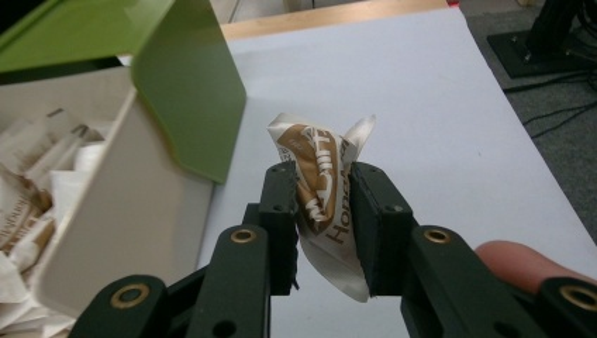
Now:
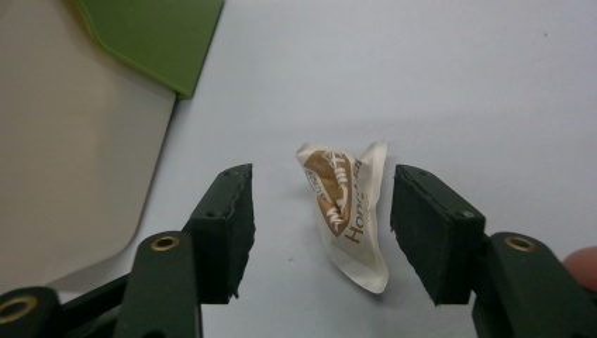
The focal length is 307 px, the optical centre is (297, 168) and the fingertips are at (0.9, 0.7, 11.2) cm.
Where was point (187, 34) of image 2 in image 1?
[223, 136]
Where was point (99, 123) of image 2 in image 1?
[172, 217]
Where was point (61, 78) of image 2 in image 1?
[156, 191]
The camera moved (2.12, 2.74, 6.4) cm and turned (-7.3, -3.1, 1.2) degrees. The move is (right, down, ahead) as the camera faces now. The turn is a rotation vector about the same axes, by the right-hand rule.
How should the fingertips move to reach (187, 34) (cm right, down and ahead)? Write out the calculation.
Same point in image 1: (223, 136)
Lens distortion: small
Without the rotation = (223, 136) rotated by (7.3, 3.1, -1.2) degrees = (238, 98)
Shift in y = 98 - 34 = 64 px
Pixels from centre = 98 - 168 = -70 px
Depth = (focal length * move down - pixels from centre * move ahead) / shift = (307 * 2.74 - (-70) * 6.4) / 64 = (841.18 - (-448)) / 64 = 1289.18 / 64 = 20.1 cm
Right of the camera = (x - centre x) * depth / focal length = (187 - 297) * 20.1 / 307 = -7.2 cm
Down from the camera = (y - centre y) * depth / focal length = (34 - 168) * 20.1 / 307 = -8.8 cm
Offset = (right, down, depth) - fingertips = (-7.2, -8.8, 20.1) - (0.9, 0.7, 11.2) = (-8.1, -9.5, 8.9) cm
If I closed now, would that point be between the fingertips? no
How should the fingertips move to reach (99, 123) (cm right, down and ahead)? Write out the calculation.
Same point in image 1: (172, 217)
Lens distortion: small
Without the rotation = (172, 217) rotated by (7.3, 3.1, -1.2) degrees = (193, 179)
Shift in x = 193 - 99 = 94 px
Pixels from centre = 193 - 297 = -104 px
Depth = (focal length * move right - pixels from centre * move ahead) / shift = (307 * 2.12 - (-104) * 6.4) / 94 = (650.84 - (-665.6)) / 94 = 1316.44 / 94 = 14.0 cm
Right of the camera = (x - centre x) * depth / focal length = (99 - 297) * 14.0 / 307 = -9.0 cm
Down from the camera = (y - centre y) * depth / focal length = (123 - 168) * 14.0 / 307 = -2.1 cm
Offset = (right, down, depth) - fingertips = (-9.0, -2.1, 14.0) - (0.9, 0.7, 11.2) = (-9.9, -2.8, 2.8) cm
If I closed now, would that point be between the fingertips? no
